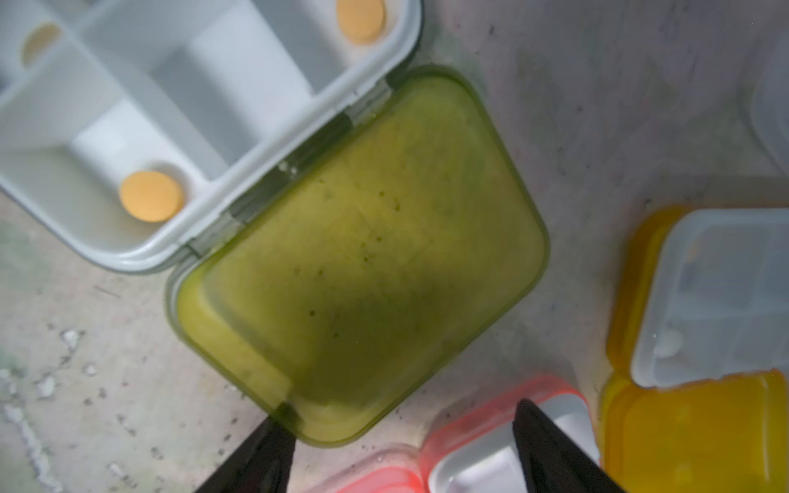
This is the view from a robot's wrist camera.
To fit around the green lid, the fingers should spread 7.8 centimetres.
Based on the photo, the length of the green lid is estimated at 11.4 centimetres.
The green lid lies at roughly 8.8 centimetres from the camera.
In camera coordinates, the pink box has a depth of 10.3 centimetres.
